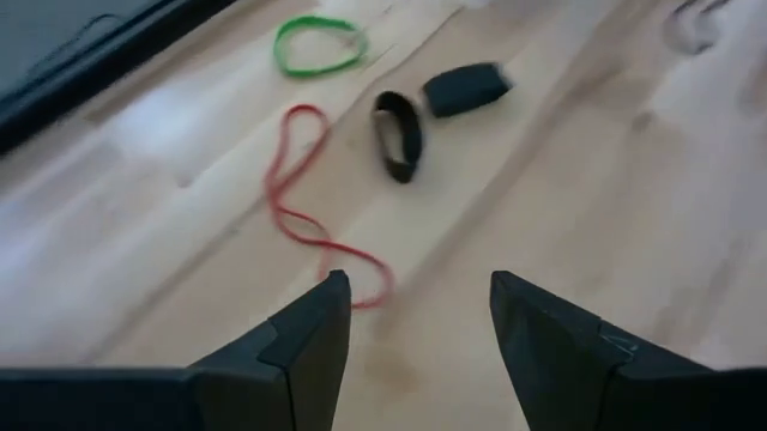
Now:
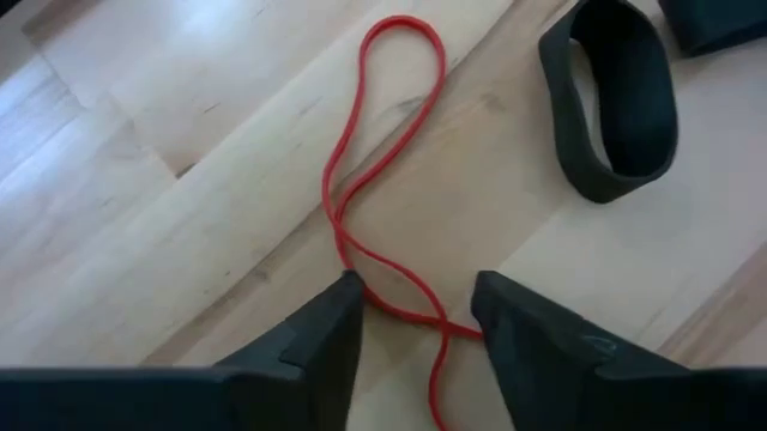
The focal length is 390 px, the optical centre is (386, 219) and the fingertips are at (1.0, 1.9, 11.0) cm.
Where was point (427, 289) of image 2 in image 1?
[321, 227]
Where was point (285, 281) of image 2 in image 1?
[248, 234]
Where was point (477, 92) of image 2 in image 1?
[342, 139]
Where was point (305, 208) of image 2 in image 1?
[255, 197]
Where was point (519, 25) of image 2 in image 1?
[363, 107]
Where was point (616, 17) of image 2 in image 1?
[401, 102]
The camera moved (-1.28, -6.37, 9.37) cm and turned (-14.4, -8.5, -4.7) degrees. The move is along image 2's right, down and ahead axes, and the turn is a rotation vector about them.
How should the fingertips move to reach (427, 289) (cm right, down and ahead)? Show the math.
In image 1: (321, 227)
Lens distortion: small
Without the rotation = (321, 227) rotated by (14.4, 8.5, 4.7) degrees = (382, 125)
Parallax in y = 125 − 289 = -164 px
Pixels from centre = 125 − 219 = -94 px
Depth = (focal length × move down − pixels from centre × move ahead) ÷ parallax = (390 × (-6.37) − (-94) × 9.37) ÷ (-164) = (-2484.3 − (-880.78)) ÷ (-164) = -1603.52 ÷ (-164) = 9.8 cm
Right of the camera = (x − centre x) × depth ÷ focal length = (427 − 386) × 9.8 ÷ 390 = 1.0 cm
Down from the camera = (y − centre y) × depth ÷ focal length = (289 − 219) × 9.8 ÷ 390 = 1.8 cm
From the fingertips = (right, down, depth) − fingertips = (1.0, 1.8, 9.8) − (1.0, 1.9, 11.0) = (0.0, -0.1, -1.2) cm
Between the fingers? yes
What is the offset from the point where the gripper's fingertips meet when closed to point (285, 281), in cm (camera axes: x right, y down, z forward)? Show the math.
In image 1: (248, 234)
Lens distortion: small
Without the rotation = (248, 234) rotated by (14.4, 8.5, 4.7) degrees = (311, 127)
Parallax in y = 127 − 281 = -154 px
Pixels from centre = 127 − 219 = -92 px
Depth = (focal length × move down − pixels from centre × move ahead) ÷ parallax = (390 × (-6.37) − (-92) × 9.37) ÷ (-154) = (-2484.3 − (-862.04)) ÷ (-154) = -1622.26 ÷ (-154) = 10.5 cm
Right of the camera = (x − centre x) × depth ÷ focal length = (285 − 386) × 10.5 ÷ 390 = -2.7 cm
Down from the camera = (y − centre y) × depth ÷ focal length = (281 − 219) × 10.5 ÷ 390 = 1.7 cm
From the fingertips = (right, down, depth) − fingertips = (-2.7, 1.7, 10.5) − (1.0, 1.9, 11.0) = (-3.7, -0.2, -0.5) cm
Between the fingers? maybe
